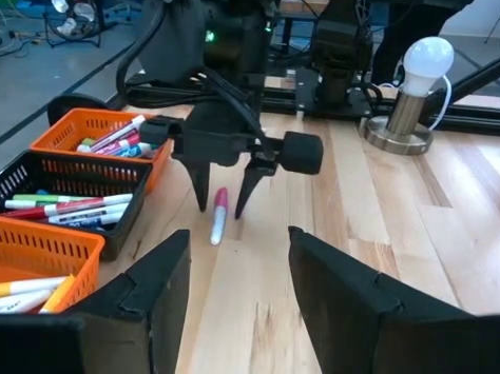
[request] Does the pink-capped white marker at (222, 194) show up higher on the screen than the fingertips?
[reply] yes
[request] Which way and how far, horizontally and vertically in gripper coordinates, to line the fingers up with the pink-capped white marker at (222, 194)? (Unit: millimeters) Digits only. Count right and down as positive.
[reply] [2, 90]
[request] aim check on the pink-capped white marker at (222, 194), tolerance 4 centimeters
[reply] no
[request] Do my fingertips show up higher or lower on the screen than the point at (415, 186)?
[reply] lower
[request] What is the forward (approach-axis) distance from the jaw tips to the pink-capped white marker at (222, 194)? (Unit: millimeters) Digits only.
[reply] 279
